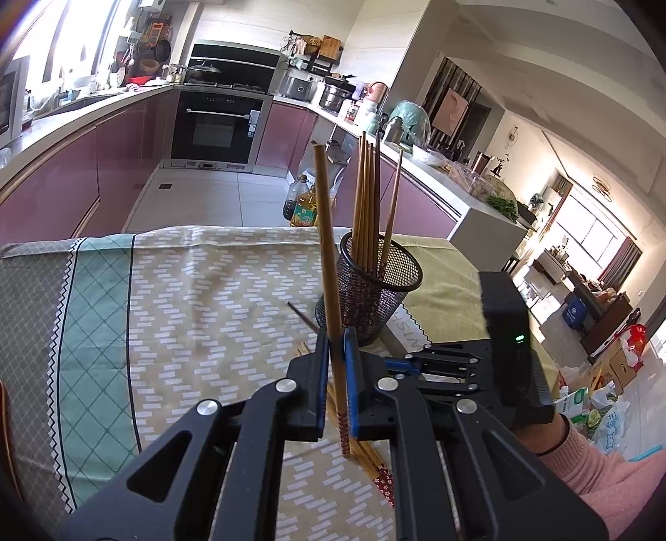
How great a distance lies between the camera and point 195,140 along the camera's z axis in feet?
5.837

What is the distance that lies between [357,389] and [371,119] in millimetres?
1583

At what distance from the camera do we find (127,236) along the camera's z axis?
0.785 feet

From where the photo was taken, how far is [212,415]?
6.1cm

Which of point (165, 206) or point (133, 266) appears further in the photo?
point (165, 206)

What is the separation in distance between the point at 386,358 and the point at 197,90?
2.285 meters

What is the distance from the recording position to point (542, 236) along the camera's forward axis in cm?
425.3

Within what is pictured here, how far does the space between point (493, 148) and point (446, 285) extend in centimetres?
464.0

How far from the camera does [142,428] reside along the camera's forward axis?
126 millimetres

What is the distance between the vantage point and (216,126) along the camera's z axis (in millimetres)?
1772

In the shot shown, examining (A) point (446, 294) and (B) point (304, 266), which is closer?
(B) point (304, 266)

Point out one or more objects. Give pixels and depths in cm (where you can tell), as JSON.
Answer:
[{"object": "light wooden chopstick", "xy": [328, 258]}, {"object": "oven", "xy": [217, 129], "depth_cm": 179.3}, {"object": "black mesh holder", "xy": [369, 286]}, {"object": "tablecloth", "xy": [200, 291], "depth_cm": 24.5}]

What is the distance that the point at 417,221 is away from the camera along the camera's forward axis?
0.922 meters

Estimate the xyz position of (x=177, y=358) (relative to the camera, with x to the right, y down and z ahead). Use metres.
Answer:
(-0.138, 0.079, 0.186)

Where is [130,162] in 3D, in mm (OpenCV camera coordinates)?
(-1152, -605, 1010)

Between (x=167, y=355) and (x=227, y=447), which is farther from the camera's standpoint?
(x=167, y=355)

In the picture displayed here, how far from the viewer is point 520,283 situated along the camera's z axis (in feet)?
12.465

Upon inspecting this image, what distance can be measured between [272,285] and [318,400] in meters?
0.233
